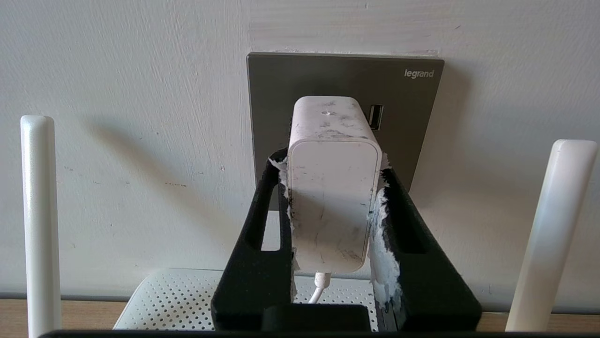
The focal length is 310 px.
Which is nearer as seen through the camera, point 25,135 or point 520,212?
point 25,135

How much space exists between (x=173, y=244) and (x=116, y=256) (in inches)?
1.89

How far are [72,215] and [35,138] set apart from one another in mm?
76

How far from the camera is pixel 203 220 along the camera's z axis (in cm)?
20.6

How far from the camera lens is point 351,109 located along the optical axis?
11.8 cm

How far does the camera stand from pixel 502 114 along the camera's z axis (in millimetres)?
166

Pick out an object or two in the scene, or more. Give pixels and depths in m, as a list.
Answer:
- white router (178, 300): 0.215 m
- adapter (333, 188): 0.101 m
- dark-grey wall socket (344, 84): 0.146 m

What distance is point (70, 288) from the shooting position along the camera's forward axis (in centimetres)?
24.6

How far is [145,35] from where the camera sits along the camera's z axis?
0.15 metres

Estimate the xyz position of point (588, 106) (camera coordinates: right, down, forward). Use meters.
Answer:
(0.156, -0.036, 0.162)

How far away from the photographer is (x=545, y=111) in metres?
0.16

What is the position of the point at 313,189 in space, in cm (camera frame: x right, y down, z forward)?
(0.5, 0.6, 10.2)

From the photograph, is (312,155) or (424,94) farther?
(424,94)

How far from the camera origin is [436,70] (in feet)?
0.47

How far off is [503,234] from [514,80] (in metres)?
0.11

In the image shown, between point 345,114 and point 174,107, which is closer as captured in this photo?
point 345,114

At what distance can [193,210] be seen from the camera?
20.1cm

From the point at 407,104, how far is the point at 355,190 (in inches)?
2.83
